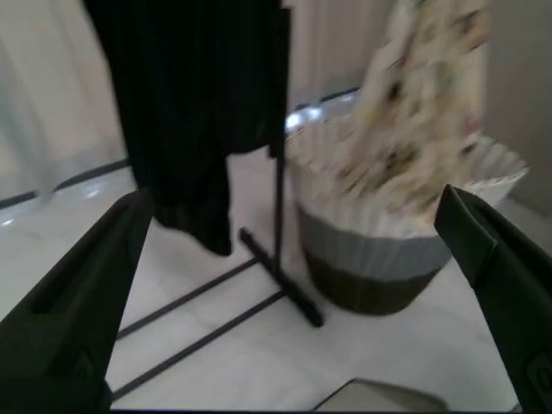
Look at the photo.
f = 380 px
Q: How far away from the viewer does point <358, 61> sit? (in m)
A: 1.915 m
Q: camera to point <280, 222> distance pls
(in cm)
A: 92.6 cm
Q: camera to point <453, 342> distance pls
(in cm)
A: 96.9 cm
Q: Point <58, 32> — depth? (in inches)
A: 44.0 in
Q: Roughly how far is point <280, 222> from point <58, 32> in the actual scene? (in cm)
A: 90.9 cm
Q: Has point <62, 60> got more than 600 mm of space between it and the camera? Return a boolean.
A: True
